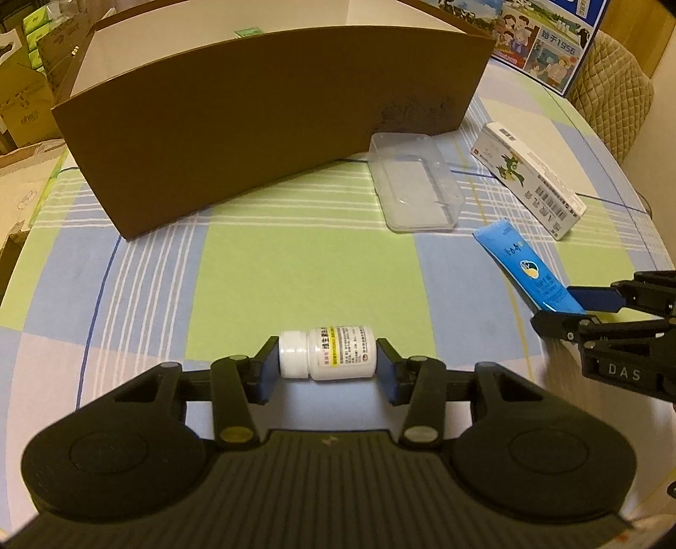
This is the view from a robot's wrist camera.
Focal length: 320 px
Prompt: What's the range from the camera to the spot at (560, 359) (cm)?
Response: Estimated at 18.0 centimetres.

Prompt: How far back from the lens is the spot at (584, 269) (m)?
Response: Approximately 0.226 metres.

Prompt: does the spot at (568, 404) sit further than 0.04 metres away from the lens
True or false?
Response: True.

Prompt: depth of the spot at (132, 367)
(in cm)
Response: It's roughly 15.4 centimetres from the lens.

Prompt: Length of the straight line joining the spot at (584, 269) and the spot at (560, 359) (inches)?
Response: Approximately 4.3 inches.

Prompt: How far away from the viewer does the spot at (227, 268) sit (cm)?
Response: Depth: 19.6 centimetres.

